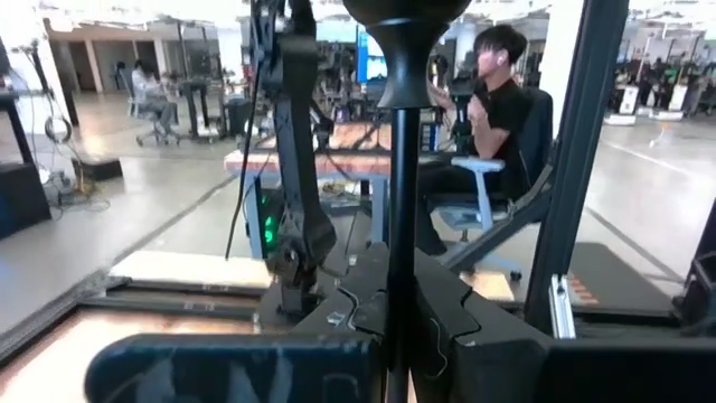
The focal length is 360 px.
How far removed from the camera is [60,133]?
11.949 ft

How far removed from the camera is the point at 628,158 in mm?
4624

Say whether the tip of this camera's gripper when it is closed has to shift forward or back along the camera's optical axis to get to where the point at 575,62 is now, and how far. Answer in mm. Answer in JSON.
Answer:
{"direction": "forward", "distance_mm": 286}

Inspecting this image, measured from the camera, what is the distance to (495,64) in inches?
67.87

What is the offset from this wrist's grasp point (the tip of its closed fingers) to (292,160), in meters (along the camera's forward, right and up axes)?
(0.367, -0.099, 0.077)

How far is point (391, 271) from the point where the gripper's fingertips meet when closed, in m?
0.03

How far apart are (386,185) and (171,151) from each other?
4461 mm

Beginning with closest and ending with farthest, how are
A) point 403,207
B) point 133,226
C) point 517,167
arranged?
point 403,207, point 517,167, point 133,226

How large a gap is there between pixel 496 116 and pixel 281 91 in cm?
153.5

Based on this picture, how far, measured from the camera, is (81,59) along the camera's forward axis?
4711 mm

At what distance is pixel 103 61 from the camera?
4837 millimetres

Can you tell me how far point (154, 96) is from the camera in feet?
16.37

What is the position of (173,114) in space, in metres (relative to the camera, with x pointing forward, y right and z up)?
(5.115, -2.650, 1.279)

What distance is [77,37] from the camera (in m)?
4.63

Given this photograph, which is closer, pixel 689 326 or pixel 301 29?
pixel 301 29

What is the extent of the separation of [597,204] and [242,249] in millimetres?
3236

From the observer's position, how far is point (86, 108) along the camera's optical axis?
478.4 centimetres

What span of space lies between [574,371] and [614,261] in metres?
3.03

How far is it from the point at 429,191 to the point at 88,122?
196.98 inches

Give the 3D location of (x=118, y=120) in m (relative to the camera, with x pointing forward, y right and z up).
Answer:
(5.139, -3.474, 1.209)

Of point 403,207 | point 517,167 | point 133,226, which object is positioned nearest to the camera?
point 403,207

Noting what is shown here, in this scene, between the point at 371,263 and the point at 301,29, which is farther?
the point at 301,29

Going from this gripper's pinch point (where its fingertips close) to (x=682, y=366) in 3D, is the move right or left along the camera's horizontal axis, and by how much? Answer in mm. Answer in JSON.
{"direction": "right", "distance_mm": 21}

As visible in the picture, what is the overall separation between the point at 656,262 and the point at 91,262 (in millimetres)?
3872

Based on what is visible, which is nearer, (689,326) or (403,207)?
(403,207)

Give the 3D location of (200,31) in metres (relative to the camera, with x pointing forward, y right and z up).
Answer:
(4.755, -2.113, 2.287)

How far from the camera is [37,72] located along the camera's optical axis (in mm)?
3384
